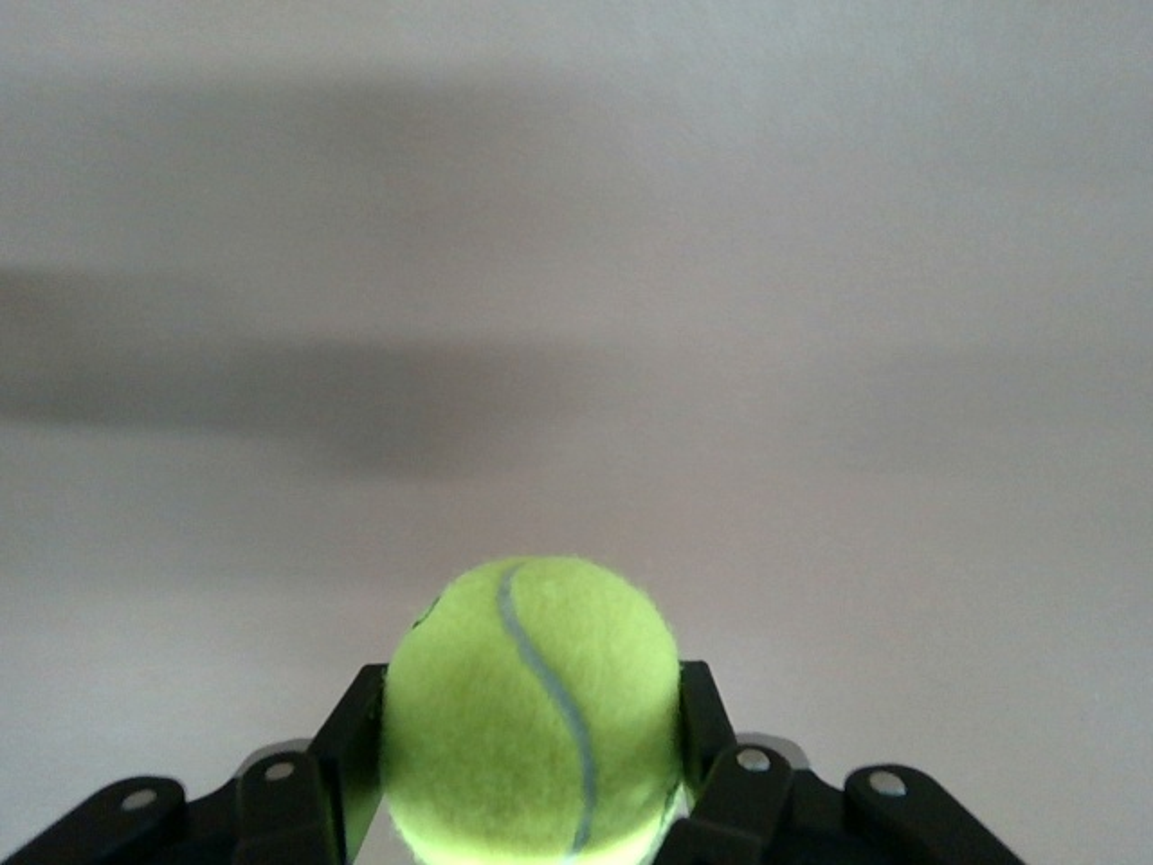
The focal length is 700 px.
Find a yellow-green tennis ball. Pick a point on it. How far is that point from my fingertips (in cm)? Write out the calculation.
Where the fingertips would meet: at (534, 689), depth ≈ 16.4 cm
Yellow-green tennis ball: at (534, 685), depth ≈ 12.3 cm
Forward = object depth - fingertip depth = 12.3 - 16.4 = -4.1 cm
Right of the fingertips ≈ 0.3 cm
Down from the fingertips ≈ -1.6 cm
Total distance = √(forward² + right² + down²) = √((-4.1)² + 0.3² + (-1.6)²) = 4.4 cm
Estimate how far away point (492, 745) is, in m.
0.121
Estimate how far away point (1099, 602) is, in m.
0.407
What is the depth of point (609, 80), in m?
0.269
